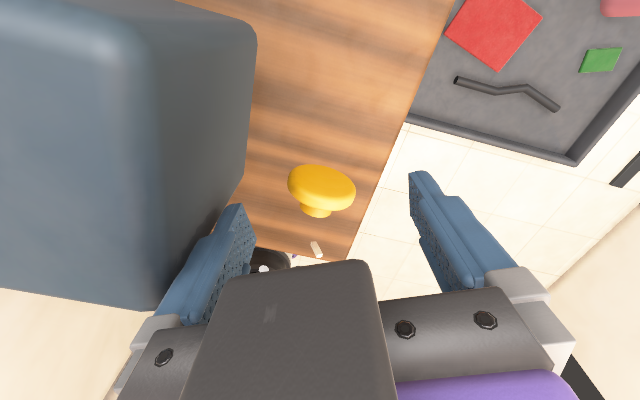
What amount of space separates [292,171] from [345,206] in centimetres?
4.7

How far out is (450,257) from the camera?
0.305 feet

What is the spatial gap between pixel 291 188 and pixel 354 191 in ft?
0.152

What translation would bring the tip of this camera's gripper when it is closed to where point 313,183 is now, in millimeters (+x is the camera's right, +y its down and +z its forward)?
(-9, -16, 34)

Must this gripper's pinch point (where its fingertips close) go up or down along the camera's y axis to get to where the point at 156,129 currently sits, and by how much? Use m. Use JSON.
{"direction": "up", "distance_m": 0.024}

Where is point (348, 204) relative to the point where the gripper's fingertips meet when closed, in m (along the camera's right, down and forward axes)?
(0.016, -0.001, 0.034)

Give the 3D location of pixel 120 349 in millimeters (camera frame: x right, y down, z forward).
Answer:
(-1084, 812, 1472)

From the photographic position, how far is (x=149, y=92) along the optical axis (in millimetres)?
69

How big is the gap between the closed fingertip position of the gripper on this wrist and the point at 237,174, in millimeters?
71

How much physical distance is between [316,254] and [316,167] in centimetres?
6.8

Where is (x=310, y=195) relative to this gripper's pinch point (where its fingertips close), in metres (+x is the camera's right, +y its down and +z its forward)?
(-0.010, -0.008, 0.023)

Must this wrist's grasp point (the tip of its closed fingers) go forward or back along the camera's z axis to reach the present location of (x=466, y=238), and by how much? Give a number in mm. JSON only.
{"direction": "back", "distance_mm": 63}

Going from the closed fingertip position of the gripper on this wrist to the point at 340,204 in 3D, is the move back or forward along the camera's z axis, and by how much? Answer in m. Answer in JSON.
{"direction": "forward", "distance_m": 0.027}

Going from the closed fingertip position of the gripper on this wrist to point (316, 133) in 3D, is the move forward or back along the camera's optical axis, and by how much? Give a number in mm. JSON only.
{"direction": "forward", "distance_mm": 139}

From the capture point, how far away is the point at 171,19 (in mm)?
83

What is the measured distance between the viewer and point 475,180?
4.295ft

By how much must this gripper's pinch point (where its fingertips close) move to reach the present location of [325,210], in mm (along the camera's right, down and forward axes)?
(0, 3, 27)

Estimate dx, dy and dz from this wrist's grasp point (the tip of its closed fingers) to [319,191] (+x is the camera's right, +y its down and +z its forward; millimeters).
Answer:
(-4, -10, 27)

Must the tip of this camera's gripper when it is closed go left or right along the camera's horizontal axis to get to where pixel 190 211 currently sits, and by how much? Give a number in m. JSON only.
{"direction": "left", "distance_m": 0.058}

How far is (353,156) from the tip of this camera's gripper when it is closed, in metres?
0.165
